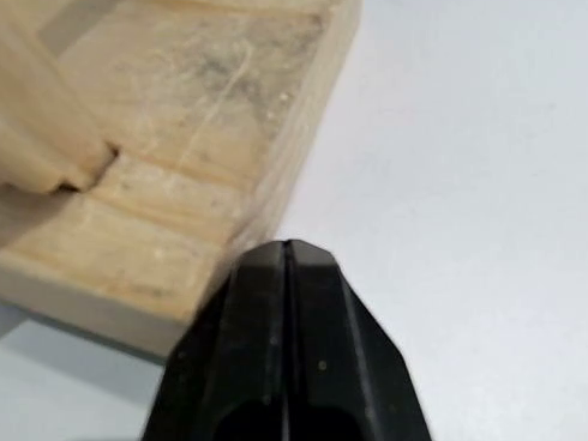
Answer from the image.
The offset in depth of the board near (186, 174) relative to point (312, 322) is 0.022 m.
Measured point to point, point (78, 138) and the board near (186, 174) are 0.024 m apart.
The estimated distance from point (234, 270) to point (244, 209) is 0.014 m.
